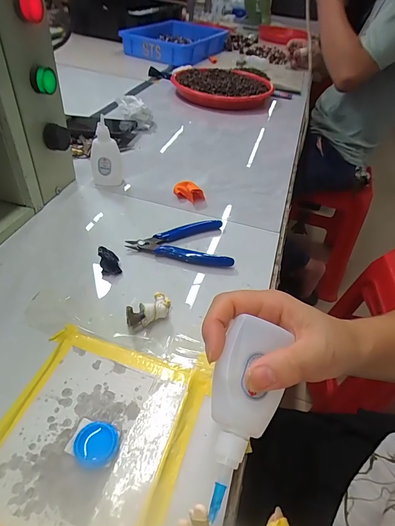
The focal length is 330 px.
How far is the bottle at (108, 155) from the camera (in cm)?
46.2
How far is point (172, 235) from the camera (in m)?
0.393
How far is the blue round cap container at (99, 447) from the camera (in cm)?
22.8
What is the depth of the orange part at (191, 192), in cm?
47.2
